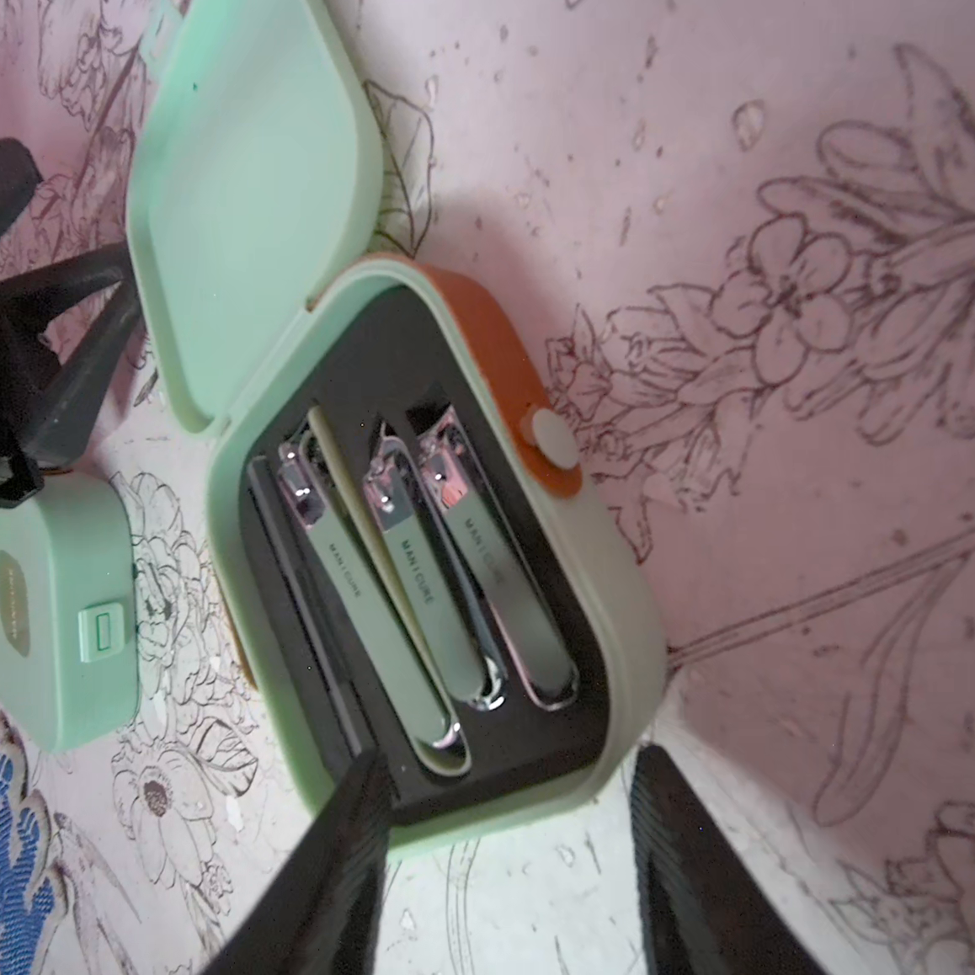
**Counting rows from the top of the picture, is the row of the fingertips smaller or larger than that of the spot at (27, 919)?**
The row number is smaller for the fingertips.

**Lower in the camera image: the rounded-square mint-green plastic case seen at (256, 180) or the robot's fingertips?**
In the camera image, the robot's fingertips appear lower than the rounded-square mint-green plastic case seen at (256, 180).

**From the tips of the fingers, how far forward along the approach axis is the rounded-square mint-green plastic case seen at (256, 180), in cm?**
About 11.4cm.

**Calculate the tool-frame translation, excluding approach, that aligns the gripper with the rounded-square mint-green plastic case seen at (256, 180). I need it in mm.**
Move the gripper 74mm left and 82mm up.

